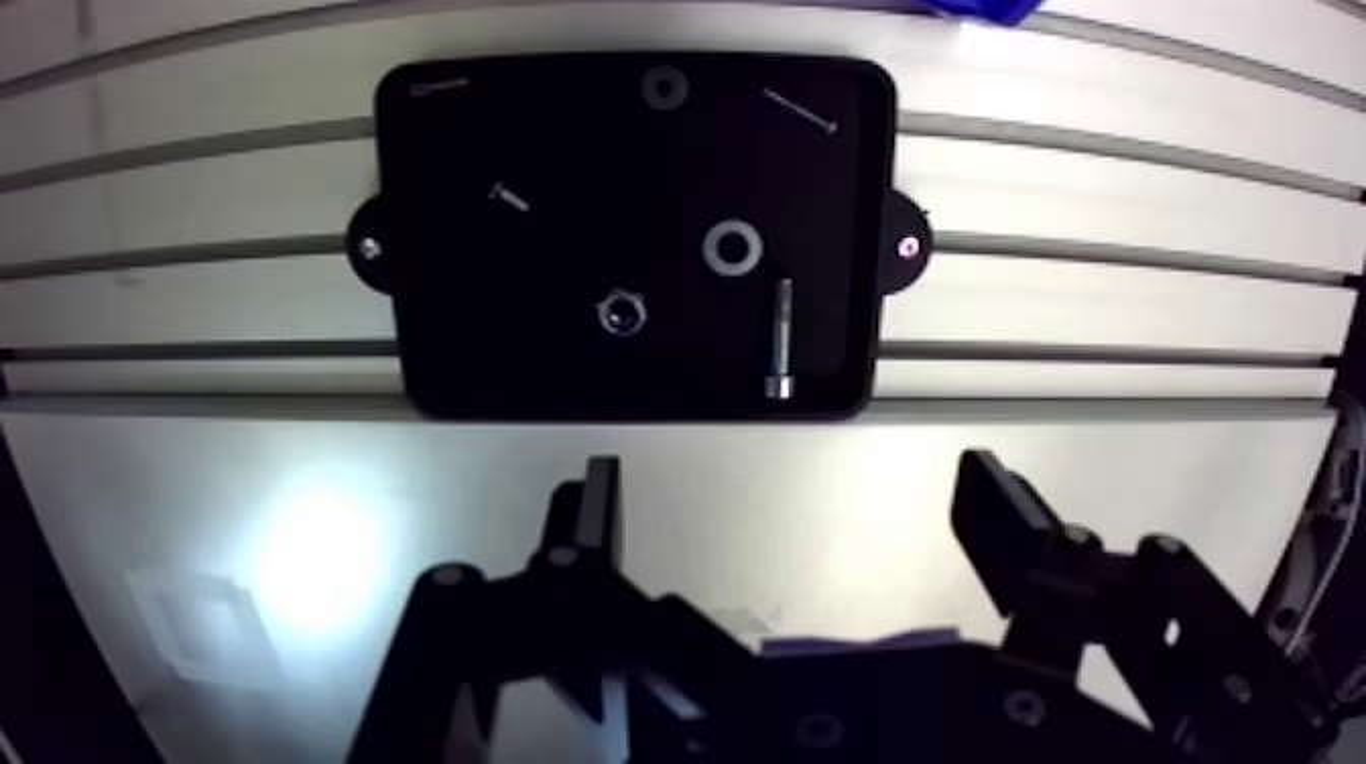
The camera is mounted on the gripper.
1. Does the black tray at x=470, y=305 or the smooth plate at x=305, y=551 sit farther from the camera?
The smooth plate is deeper.
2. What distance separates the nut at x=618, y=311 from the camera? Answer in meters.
Approximately 0.317 meters.
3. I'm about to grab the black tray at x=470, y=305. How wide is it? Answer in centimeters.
I'd say 15.2 centimeters.
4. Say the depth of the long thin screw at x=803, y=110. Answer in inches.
Around 11.1 inches.
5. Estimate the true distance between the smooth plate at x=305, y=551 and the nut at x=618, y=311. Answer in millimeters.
roughly 216 millimeters
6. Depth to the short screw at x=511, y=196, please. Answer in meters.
Approximately 0.297 meters.
